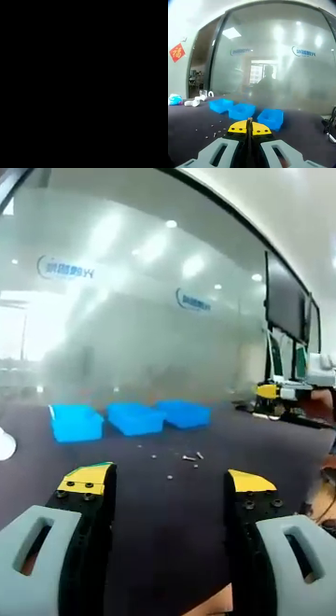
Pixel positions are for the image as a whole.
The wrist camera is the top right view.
pixel x=263, y=100 or pixel x=198, y=107 in front: pixel x=198, y=107
pixel x=225, y=30 distance from lens (cm): 81.5
farther from lens, pixel x=218, y=69 or pixel x=271, y=102: pixel x=218, y=69
pixel x=271, y=102 / pixel x=225, y=30 distance (cm): 110.4
pixel x=312, y=64 depth value (cm): 47.0
pixel x=198, y=107 to pixel x=218, y=69 dist (cm): 55.4
